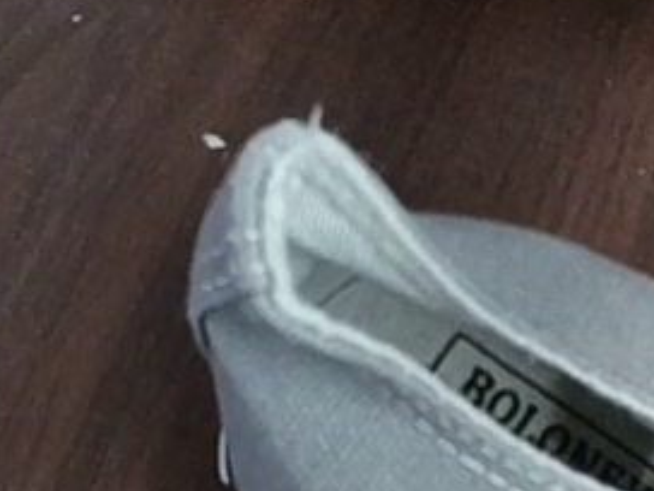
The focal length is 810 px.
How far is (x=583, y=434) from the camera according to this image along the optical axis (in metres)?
0.090

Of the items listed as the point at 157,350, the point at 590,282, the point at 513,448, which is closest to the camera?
the point at 513,448

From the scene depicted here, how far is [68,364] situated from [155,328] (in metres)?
0.018

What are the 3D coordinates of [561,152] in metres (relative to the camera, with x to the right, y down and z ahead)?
(0.048, -0.020, 0.162)

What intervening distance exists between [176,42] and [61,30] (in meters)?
0.031

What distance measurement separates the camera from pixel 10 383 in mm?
149

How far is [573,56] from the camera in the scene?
173mm

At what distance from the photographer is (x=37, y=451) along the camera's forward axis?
0.471 feet

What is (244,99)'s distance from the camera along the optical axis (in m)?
0.173

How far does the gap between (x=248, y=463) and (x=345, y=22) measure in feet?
0.384

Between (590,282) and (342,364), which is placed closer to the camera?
(342,364)

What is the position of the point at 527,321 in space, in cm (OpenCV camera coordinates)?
(2.3, 0.9, 9.1)

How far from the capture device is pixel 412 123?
16.7 centimetres

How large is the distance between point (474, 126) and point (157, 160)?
66 mm

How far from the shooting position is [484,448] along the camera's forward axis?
0.261 feet

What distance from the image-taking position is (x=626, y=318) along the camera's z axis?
0.098 metres

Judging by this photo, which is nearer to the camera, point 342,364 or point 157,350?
point 342,364

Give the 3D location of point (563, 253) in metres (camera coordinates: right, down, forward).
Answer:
(0.032, 0.001, 0.106)

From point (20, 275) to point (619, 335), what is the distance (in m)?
0.118

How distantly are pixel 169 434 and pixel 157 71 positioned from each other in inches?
3.20

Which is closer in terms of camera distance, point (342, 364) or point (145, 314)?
point (342, 364)

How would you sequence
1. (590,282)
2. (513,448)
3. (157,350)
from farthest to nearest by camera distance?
(157,350), (590,282), (513,448)

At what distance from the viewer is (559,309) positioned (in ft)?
0.316
